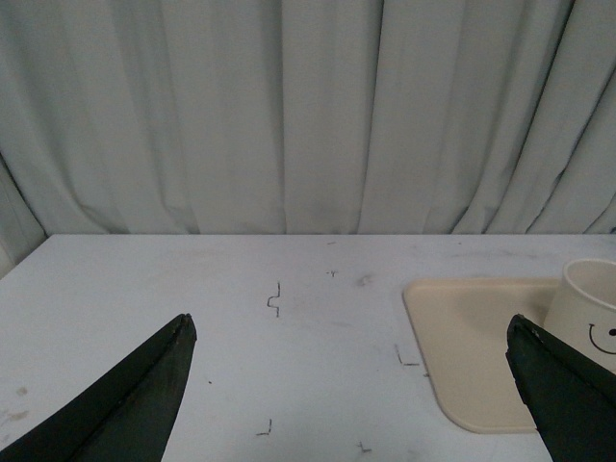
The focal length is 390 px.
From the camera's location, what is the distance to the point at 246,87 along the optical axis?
48.7 centimetres

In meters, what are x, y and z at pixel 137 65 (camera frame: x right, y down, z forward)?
(-0.211, -0.212, 0.472)

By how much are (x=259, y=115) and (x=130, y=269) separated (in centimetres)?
28.7

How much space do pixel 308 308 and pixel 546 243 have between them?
0.423 metres

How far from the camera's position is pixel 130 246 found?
0.605 meters

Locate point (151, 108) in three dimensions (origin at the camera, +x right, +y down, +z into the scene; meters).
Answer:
(-0.206, -0.170, 0.505)

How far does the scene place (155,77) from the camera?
48.6 cm

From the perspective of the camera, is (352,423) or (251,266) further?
(251,266)

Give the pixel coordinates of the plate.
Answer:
[473, 337]

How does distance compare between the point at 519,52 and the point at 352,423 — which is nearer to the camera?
the point at 352,423

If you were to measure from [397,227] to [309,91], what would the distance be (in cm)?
26.4

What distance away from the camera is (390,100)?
494 mm

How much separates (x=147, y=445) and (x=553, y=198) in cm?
67.5

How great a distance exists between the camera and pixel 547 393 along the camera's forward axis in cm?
8.4

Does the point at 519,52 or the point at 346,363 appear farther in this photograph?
the point at 519,52

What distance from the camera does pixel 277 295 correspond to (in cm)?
51.2

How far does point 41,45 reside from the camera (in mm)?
460

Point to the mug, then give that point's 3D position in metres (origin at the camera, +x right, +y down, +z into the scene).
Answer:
(588, 302), at (0.263, 0.062, 0.356)

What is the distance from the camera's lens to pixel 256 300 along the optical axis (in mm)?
502
